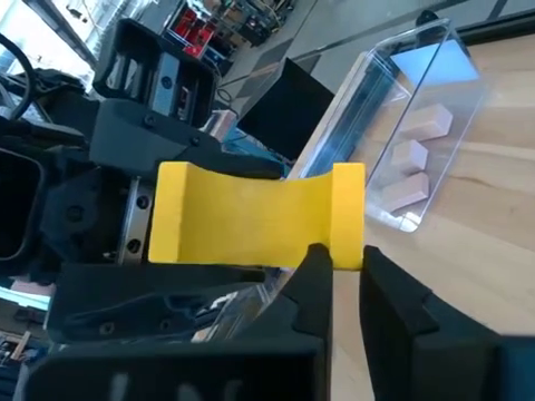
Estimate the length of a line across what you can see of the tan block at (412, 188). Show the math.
True size ≈ 5.7 cm
Edges: (384, 200), (428, 183)
Apparent size = sqrt((428 - 384)^2 + (200 - 183)^2) = 47 px
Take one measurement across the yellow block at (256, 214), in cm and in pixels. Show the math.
True size ≈ 6.4 cm
Edges: (153, 214), (364, 216)
Apparent size = sqrt((364 - 153)^2 + (216 - 214)^2) = 211 px
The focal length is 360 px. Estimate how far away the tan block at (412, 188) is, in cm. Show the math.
Depth = focal length * true size / apparent size = 360 * 5.7 / 47 = 43.7 cm
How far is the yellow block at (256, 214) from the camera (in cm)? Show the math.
Depth = focal length * true size / apparent size = 360 * 6.4 / 211 = 10.9 cm
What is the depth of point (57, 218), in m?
0.14
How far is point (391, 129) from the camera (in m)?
0.56
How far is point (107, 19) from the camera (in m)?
4.59
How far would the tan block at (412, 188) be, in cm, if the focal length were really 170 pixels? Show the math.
Depth = focal length * true size / apparent size = 170 * 5.7 / 47 = 20.6 cm
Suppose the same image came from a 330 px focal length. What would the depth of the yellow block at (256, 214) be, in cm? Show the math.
Depth = focal length * true size / apparent size = 330 * 6.4 / 211 = 10.0 cm
